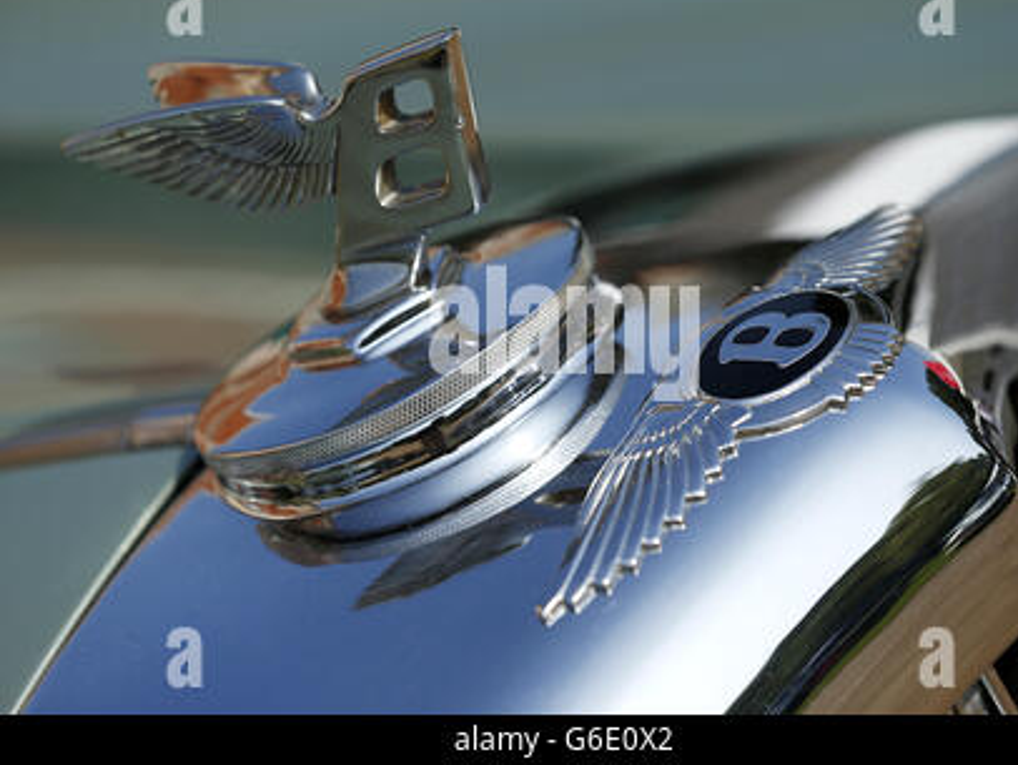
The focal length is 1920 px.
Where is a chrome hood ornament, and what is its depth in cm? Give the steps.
Position in the image: (377, 302)
Edge pixels: (251, 66), (492, 512)
Size in pixels = √((492 − 251)² + (512 − 66)²) = 507 px
True size ≈ 10.0 cm
Distance = focal length × true size / size in pixels = 1920 × 10.0 / 507 = 37.9 cm
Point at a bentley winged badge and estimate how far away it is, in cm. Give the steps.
Position in the image: (743, 395)
Edge pixels: (537, 610), (913, 219)
Size in pixels = √((913 − 537)² + (610 − 219)²) = 542 px
True size ≈ 10.5 cm
Distance = focal length × true size / size in pixels = 1920 × 10.5 / 542 = 37.2 cm
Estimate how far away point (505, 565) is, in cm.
35.3
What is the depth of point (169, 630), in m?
0.371
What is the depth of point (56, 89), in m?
0.498
